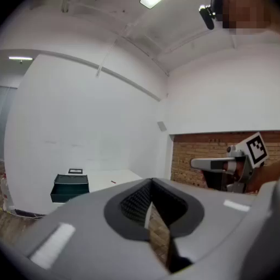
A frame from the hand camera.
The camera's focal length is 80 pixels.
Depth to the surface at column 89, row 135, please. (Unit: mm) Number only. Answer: 910
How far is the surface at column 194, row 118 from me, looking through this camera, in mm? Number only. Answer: 1169
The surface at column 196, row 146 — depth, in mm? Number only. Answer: 1231
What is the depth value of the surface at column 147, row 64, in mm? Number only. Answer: 1366
